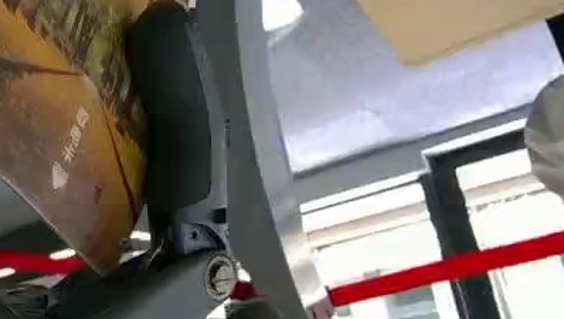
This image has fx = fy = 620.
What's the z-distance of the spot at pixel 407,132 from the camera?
3.15 metres
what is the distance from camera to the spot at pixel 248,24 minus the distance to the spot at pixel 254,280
0.21 metres
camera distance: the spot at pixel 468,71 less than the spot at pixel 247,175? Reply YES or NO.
NO
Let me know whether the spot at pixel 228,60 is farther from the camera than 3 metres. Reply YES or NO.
NO
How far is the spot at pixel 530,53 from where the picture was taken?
2.55 metres
